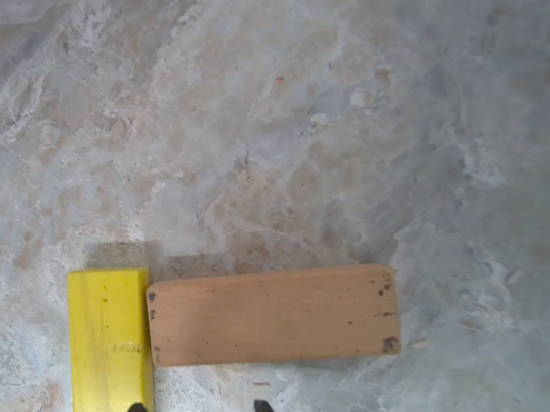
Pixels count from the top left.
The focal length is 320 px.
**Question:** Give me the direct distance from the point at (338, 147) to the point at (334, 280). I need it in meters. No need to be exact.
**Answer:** 0.05 meters

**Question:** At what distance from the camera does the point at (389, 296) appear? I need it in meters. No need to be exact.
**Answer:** 0.12 meters

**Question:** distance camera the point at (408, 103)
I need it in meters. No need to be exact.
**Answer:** 0.14 meters

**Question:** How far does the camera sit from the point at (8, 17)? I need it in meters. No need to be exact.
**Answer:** 0.13 meters

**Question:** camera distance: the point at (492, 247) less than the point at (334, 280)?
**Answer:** no

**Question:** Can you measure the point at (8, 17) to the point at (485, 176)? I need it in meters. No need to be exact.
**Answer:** 0.21 meters

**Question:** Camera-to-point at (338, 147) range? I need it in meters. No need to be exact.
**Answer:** 0.14 meters

